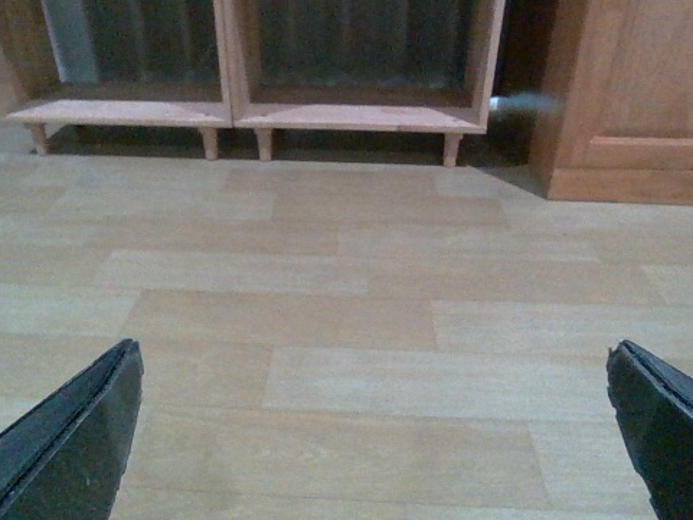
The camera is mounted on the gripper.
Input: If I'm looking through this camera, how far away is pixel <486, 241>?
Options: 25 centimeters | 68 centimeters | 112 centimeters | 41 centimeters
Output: 112 centimeters
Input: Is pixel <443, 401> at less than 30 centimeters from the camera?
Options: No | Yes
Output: No
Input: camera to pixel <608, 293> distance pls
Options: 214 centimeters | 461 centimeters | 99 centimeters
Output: 99 centimeters
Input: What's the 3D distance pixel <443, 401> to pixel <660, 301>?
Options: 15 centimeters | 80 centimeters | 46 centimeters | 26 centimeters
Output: 46 centimeters
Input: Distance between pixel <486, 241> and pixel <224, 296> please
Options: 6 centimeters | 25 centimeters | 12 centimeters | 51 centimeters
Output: 51 centimeters
